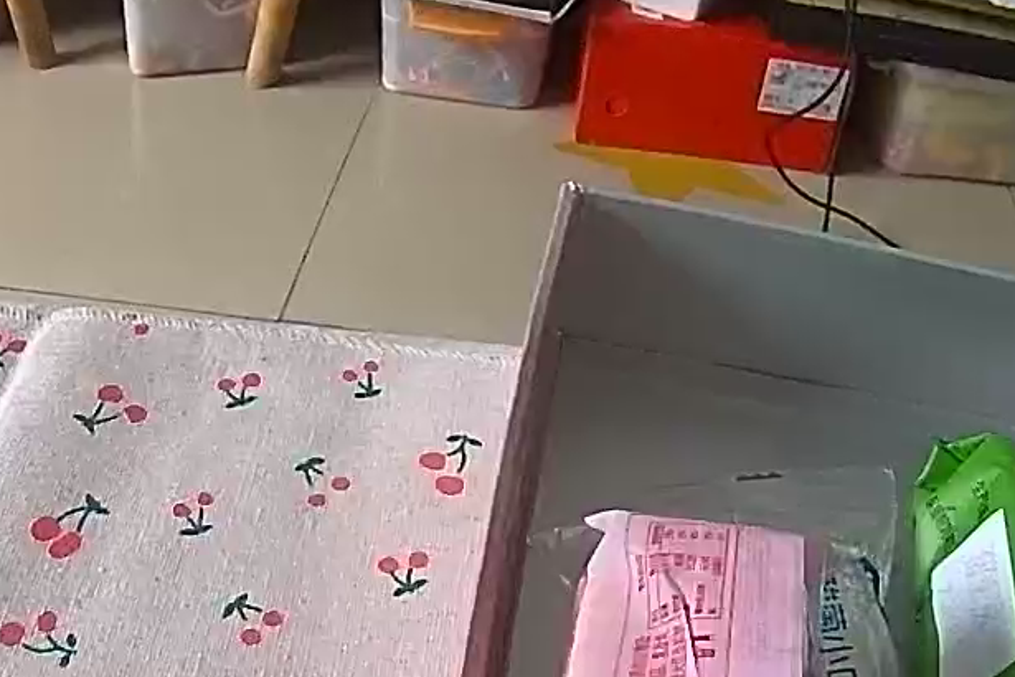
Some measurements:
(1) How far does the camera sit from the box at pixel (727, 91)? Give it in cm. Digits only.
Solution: 97.8
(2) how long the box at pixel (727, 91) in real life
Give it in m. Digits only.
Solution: 0.219
